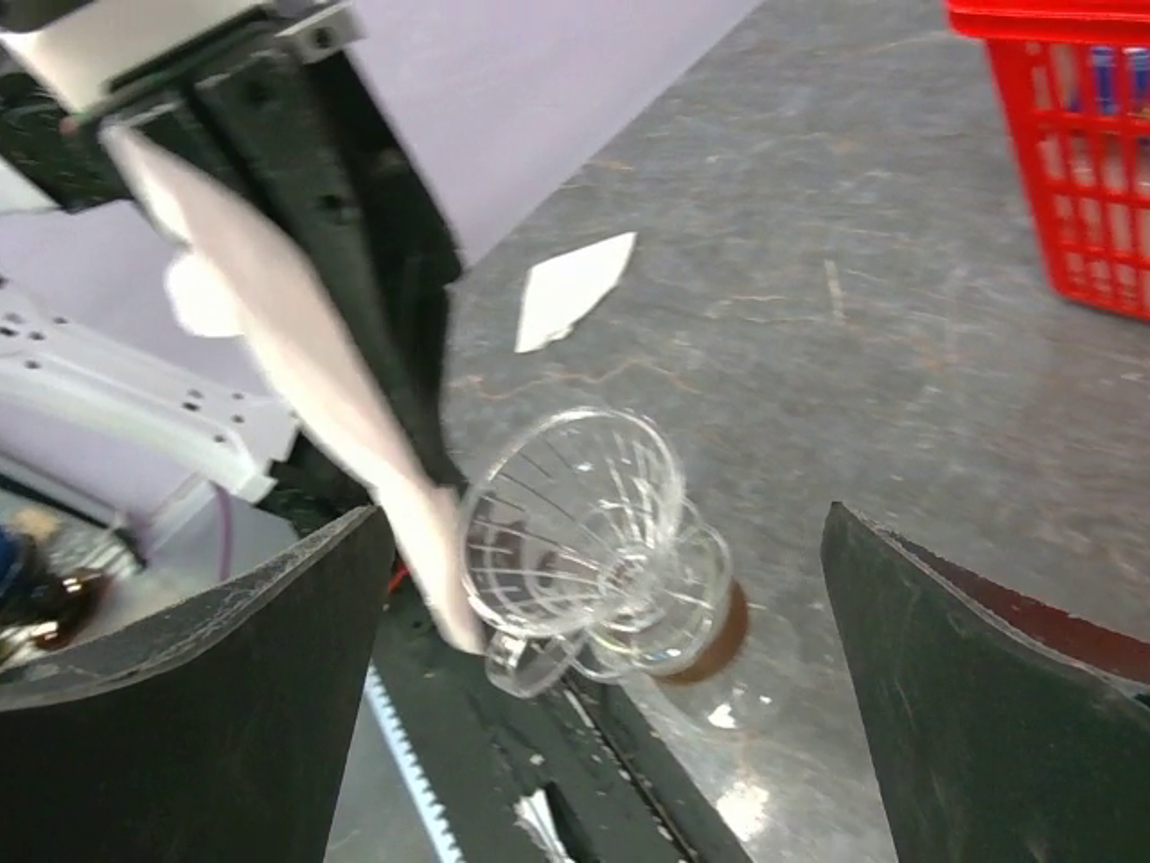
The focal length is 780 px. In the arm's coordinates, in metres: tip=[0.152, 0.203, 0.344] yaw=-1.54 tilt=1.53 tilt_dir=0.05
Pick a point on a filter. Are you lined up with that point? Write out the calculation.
Filter: at (306, 351)
Going straight down, the gripper lands at: (897, 821)
Offset right in the image ≈ -0.071 m
Offset up in the image ≈ 0.056 m
Image right, in the arm's axes = (cos(yaw), sin(yaw)) = (cos(-1.54), sin(-1.54)) = (0.031, -1.000)
Image up, in the arm's axes = (-sin(yaw), cos(yaw)) = (1.000, 0.031)
Move = offset right × image right + offset up × image up = -0.071 × (0.031, -1.000) + 0.056 × (1.000, 0.031) = (0.054, 0.073) m
Goal = tip + move = (0.152, 0.203) + (0.054, 0.073) = (0.206, 0.276) m
Distance to move = √(0.054² + 0.073²) = 0.091 m
Lined up (within 0.02 m)? 0.091 ≥ 0.02, so no
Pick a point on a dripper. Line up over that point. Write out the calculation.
Dripper: at (602, 531)
Going straight down, the gripper lands at: (897, 821)
Offset right in the image ≈ -0.089 m
Offset up in the image ≈ 0.112 m
Image right, in the arm's axes = (cos(yaw), sin(yaw)) = (cos(-1.54), sin(-1.54)) = (0.031, -1.000)
Image up, in the arm's axes = (-sin(yaw), cos(yaw)) = (1.000, 0.031)
Move = offset right × image right + offset up × image up = -0.089 × (0.031, -1.000) + 0.112 × (1.000, 0.031) = (0.109, 0.092) m
Goal = tip + move = (0.152, 0.203) + (0.109, 0.092) = (0.261, 0.295) m
Distance to move = √(0.109² + 0.092²) = 0.143 m
Already lined up (within 0.02 m)? 0.143 ≥ 0.02, so no
